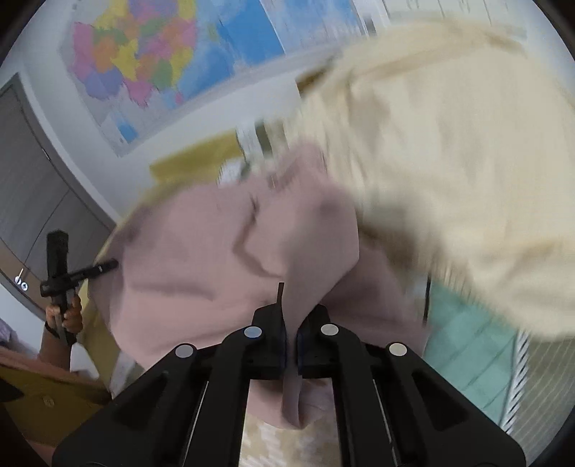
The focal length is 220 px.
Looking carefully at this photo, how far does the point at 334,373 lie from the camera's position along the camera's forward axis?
2.54 inches

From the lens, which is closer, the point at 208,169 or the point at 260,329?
the point at 260,329

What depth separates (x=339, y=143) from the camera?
0.207 metres

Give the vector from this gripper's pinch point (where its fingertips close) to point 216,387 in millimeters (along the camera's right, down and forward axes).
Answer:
(-22, 8, -80)

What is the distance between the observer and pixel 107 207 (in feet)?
3.786

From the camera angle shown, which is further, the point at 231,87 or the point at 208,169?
the point at 208,169

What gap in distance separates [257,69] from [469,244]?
389 millimetres

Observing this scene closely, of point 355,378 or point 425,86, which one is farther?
point 425,86

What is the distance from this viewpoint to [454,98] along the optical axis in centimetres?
13.5

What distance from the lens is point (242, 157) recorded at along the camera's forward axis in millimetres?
418

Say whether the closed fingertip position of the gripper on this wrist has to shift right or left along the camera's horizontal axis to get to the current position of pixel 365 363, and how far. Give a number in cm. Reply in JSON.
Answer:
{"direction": "right", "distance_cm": 2.3}

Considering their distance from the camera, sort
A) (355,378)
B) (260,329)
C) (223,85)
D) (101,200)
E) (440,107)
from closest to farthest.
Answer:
(355,378) → (260,329) → (440,107) → (223,85) → (101,200)

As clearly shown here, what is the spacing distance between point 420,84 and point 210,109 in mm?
400

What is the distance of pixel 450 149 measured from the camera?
0.143m

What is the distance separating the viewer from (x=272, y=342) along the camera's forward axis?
0.074 meters

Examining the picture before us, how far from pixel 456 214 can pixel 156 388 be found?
0.683ft

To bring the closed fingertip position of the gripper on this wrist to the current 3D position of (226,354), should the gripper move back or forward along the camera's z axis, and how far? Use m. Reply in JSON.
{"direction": "back", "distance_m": 0.066}

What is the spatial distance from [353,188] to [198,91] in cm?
39.1

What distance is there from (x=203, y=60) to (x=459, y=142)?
429mm

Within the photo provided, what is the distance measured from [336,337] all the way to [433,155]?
17.0cm

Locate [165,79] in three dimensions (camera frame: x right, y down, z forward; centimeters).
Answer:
(-27.3, -33.6, 34.9)

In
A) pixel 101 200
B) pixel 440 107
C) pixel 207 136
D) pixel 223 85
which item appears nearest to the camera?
pixel 440 107

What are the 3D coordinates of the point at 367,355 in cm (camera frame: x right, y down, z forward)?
(2.7, 4.3, 6.4)

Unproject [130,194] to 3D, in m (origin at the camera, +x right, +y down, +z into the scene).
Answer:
(-0.767, -0.177, 0.861)

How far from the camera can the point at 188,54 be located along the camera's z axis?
0.963 feet

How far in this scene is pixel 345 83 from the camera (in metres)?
0.197

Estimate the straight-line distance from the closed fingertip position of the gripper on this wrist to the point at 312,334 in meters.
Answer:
0.051
